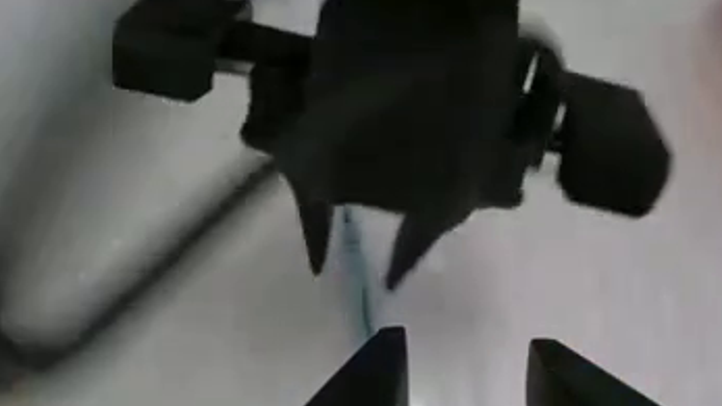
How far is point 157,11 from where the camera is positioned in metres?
0.24

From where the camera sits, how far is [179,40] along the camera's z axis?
22.4 centimetres

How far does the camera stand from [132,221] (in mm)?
327

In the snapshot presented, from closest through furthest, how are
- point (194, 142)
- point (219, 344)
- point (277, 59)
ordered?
point (277, 59) < point (219, 344) < point (194, 142)

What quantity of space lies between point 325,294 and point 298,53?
5.08 inches

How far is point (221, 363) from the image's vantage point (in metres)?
0.30

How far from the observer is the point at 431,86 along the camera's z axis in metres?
0.19

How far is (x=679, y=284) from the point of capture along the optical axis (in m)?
0.37

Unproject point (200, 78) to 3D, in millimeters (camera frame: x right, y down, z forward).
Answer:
(-52, -41, 230)

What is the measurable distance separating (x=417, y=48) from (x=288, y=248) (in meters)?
0.17

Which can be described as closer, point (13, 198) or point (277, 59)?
point (277, 59)

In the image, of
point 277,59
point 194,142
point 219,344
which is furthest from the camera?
point 194,142

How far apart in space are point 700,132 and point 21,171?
0.40 metres

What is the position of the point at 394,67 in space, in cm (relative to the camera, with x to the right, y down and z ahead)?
(1.0, -3.7, 18.7)

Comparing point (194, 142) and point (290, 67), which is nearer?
point (290, 67)

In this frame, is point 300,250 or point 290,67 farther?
point 300,250

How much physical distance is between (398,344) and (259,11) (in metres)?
0.34

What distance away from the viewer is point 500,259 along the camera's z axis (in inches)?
14.00

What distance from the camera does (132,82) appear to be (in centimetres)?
23.2

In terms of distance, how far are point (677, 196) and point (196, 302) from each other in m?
0.29

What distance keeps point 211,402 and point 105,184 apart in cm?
11.9

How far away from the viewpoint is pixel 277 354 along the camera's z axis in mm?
308

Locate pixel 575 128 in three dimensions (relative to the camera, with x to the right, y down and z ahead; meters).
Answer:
(0.076, -0.026, 0.232)
